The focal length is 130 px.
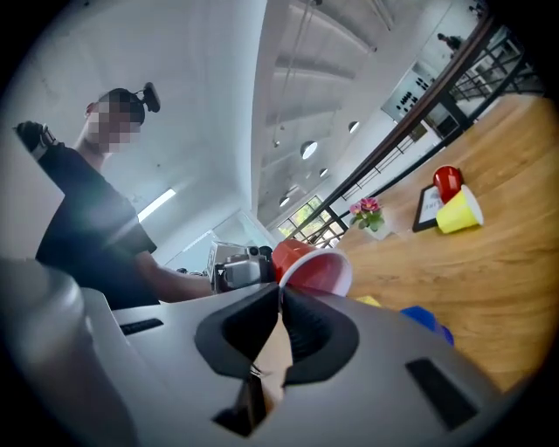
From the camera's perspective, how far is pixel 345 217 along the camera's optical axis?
4.391 feet

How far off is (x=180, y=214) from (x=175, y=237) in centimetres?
59.0

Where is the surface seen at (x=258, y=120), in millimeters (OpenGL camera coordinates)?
(-257, 1109, -1264)

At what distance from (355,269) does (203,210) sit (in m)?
3.40

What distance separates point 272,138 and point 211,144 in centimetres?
172.0

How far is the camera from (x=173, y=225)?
2669mm

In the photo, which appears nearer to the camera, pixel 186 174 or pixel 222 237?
pixel 186 174

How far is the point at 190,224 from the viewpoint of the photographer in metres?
2.81

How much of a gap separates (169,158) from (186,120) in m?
0.79

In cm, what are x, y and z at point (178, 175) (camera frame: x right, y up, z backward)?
(-218.1, 95.8, -232.0)

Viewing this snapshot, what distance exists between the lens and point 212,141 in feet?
7.55

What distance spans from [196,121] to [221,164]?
1.25 meters

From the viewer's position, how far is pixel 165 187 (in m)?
2.26

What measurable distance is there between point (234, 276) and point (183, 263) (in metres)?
3.37

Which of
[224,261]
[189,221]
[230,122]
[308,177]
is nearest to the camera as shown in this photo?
[224,261]

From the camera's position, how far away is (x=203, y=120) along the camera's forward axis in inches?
70.85

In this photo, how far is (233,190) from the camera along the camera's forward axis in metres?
3.32

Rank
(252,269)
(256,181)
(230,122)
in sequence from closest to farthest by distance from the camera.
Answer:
1. (252,269)
2. (230,122)
3. (256,181)

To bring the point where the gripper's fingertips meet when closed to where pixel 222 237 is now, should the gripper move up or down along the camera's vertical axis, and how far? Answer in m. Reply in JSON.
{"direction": "down", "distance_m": 0.363}

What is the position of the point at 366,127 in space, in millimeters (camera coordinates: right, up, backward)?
(3416, 3696, -4110)

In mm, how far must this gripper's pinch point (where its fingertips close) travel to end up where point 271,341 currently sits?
396

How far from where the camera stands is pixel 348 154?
5235mm

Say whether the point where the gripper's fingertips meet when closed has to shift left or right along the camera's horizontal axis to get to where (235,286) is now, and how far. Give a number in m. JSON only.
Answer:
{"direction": "left", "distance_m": 0.052}

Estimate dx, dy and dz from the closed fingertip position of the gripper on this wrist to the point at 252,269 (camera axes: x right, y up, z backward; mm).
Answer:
(-23, 1, -26)

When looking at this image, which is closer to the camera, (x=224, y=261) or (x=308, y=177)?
(x=224, y=261)

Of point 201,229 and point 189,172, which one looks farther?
point 201,229

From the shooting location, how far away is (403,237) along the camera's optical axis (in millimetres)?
272
